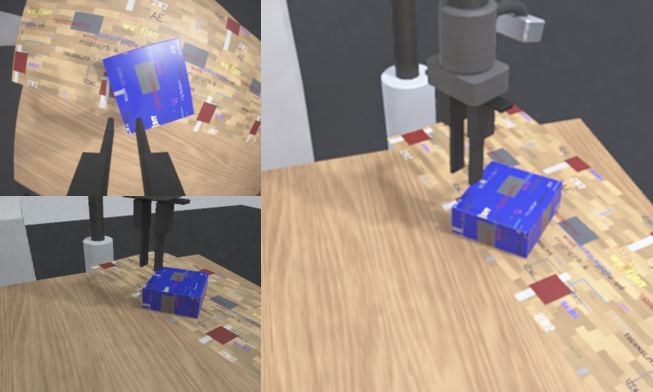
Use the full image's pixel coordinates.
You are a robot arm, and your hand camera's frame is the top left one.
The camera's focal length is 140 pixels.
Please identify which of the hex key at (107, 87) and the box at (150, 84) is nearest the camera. The box, it seems.
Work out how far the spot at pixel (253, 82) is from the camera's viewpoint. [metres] Its depth is about 0.225 m.
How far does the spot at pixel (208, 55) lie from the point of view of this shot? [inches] 8.3 in, roughly.
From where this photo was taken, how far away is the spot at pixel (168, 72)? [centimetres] Roughly 17.6 cm.
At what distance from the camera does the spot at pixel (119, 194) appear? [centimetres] 29.8 cm, roughly.
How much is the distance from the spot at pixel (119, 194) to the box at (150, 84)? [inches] Looks like 11.1 in.
